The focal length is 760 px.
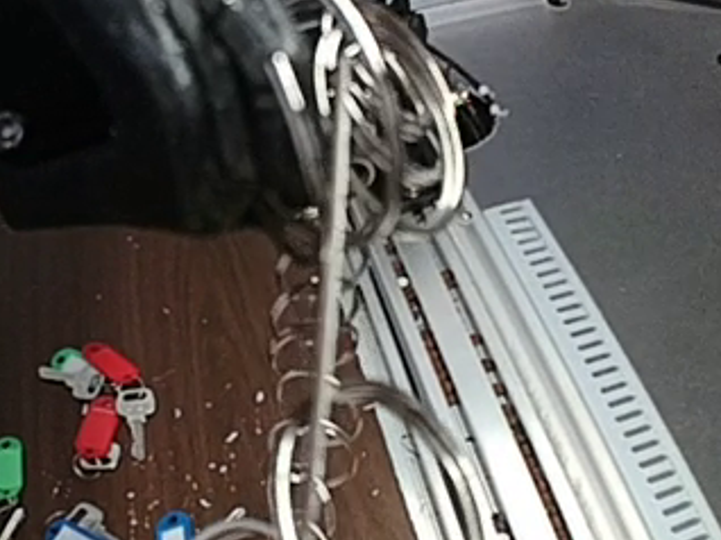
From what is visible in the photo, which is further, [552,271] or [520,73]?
[520,73]

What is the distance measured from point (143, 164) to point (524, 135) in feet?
1.944

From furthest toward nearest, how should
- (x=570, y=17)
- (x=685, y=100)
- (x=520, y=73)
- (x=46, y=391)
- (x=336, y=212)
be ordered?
1. (x=570, y=17)
2. (x=520, y=73)
3. (x=685, y=100)
4. (x=46, y=391)
5. (x=336, y=212)

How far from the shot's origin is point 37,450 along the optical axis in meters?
0.452

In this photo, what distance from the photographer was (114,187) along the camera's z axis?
7.7 cm

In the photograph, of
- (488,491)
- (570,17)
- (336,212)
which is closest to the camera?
(336,212)

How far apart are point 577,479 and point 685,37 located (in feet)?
1.657

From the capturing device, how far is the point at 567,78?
2.220 ft

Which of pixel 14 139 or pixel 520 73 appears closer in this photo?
pixel 14 139

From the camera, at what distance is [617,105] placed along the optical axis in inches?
25.33

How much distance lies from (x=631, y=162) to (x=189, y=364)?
0.376m

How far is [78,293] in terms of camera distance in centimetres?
54.6

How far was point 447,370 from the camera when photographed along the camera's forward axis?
1.567ft

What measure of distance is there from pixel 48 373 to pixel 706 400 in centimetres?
42.9

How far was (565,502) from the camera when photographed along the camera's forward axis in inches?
15.95

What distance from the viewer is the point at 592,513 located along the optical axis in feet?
1.307

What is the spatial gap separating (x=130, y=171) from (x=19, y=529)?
16.66 inches

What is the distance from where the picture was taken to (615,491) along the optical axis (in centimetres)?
40.6

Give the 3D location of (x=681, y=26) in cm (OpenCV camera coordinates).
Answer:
(34.3, -24.4, 72.8)

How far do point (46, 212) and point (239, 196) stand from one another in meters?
0.056

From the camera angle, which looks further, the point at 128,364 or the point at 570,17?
the point at 570,17

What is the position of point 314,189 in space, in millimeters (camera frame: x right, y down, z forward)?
(-4, -7, 62)

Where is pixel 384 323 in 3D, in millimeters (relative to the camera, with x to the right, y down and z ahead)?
(16, 35, 509)
